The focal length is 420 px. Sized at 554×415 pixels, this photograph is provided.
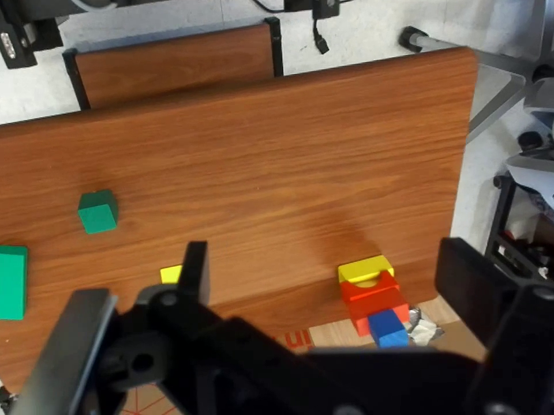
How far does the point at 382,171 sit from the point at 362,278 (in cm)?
13.6

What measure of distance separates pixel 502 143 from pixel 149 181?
1.46 meters

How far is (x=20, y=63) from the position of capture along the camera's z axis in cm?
32.4

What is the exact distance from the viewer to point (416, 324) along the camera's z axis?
617mm

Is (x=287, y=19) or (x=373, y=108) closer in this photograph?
(x=373, y=108)

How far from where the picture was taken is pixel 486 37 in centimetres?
128.1

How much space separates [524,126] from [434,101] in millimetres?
1280

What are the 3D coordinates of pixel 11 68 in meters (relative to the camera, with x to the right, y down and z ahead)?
(-0.209, -0.110, 0.322)

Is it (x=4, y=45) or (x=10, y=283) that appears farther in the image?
(x=10, y=283)

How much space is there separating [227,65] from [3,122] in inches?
23.82

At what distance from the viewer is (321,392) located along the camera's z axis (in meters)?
0.07

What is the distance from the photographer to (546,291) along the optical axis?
0.11 m

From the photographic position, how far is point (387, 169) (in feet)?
1.59

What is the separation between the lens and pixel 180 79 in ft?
3.27

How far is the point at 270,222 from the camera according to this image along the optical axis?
488 millimetres

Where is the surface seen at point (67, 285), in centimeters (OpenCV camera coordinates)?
(-23.8, 8.9, 47.0)

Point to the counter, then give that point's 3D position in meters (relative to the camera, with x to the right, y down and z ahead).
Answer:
(253,173), at (-0.025, -0.036, 0.447)

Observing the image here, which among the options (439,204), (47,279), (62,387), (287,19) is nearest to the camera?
(62,387)
